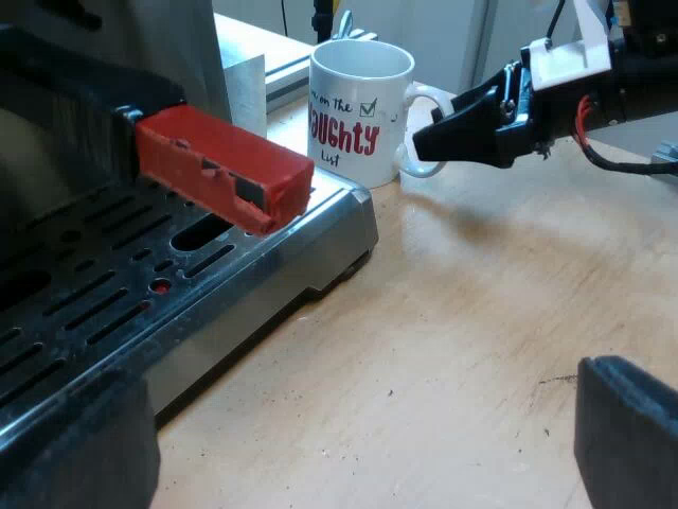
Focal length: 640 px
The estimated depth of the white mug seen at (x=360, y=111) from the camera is 48 centimeters.
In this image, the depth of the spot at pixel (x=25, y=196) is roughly 36 centimeters.
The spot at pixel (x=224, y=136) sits 17 centimeters from the camera.
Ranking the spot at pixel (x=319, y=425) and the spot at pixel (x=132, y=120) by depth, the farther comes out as the spot at pixel (x=319, y=425).
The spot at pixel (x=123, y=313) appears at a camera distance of 32 centimeters.
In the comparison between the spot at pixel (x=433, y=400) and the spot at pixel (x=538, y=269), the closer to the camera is the spot at pixel (x=433, y=400).
